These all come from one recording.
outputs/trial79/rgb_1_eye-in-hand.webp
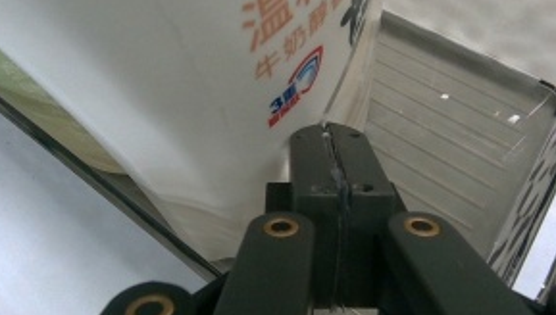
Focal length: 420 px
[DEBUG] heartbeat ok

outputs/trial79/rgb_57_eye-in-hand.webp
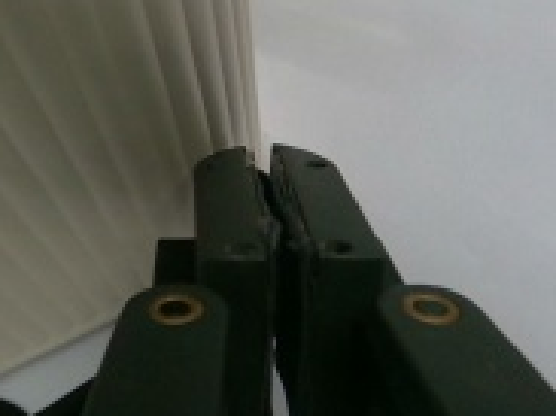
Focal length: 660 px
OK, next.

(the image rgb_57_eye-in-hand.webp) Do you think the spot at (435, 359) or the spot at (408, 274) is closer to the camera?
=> The spot at (435, 359) is nearer.
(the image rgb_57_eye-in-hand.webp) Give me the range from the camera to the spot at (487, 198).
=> I'd say 14.0cm.
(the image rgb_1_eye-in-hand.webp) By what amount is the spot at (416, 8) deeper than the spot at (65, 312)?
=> 3.0cm behind.
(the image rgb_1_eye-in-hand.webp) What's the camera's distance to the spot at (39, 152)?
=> About 19.5cm.
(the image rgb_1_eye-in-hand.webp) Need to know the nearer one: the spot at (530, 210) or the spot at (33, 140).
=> Should be the spot at (530, 210).
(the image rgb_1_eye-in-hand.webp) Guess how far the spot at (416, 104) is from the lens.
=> I'd estimate 18.5cm.
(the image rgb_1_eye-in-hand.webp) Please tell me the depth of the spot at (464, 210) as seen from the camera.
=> 16.5cm from the camera.
